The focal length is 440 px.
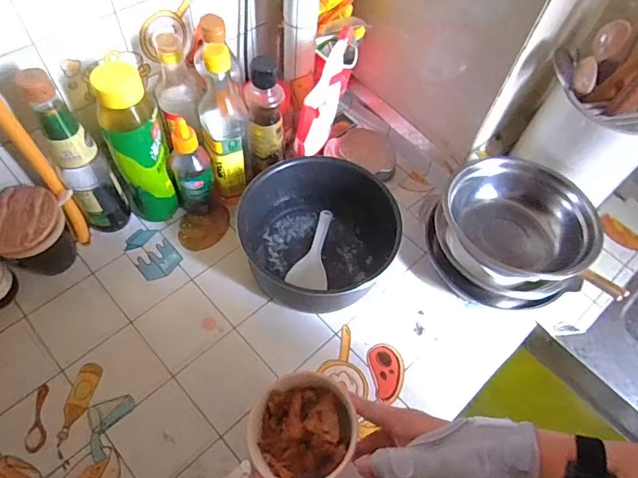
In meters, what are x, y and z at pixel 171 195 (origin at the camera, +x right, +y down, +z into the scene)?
(-0.223, -0.064, 0.670)

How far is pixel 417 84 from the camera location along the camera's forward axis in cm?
82.6

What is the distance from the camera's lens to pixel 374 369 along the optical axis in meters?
0.591

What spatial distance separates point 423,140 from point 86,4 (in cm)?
50.9

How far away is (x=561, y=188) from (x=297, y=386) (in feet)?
1.519

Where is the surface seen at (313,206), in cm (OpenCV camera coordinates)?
(-0.9, -5.1, 71.2)

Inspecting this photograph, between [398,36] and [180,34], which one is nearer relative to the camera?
[180,34]

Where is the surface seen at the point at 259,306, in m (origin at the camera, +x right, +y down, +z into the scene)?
(-0.085, 0.096, 0.622)

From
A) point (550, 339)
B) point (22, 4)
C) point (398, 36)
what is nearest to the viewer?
point (22, 4)

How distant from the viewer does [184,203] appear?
687 mm

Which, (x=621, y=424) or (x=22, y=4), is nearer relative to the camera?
(x=22, y=4)

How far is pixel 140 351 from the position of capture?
22.79 inches

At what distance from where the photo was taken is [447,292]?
658mm

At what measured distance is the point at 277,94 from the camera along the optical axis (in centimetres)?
59.9

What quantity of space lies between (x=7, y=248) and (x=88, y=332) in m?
0.142

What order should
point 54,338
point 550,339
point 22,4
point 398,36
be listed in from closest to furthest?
point 22,4 → point 54,338 → point 550,339 → point 398,36

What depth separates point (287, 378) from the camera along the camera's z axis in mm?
487

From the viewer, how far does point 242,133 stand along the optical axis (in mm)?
608

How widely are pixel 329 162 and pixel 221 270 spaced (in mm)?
223

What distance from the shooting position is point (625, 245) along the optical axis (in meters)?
0.726

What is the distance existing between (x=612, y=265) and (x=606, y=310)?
0.096 meters

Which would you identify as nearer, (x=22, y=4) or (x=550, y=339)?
(x=22, y=4)

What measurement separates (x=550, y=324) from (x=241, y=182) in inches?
19.67
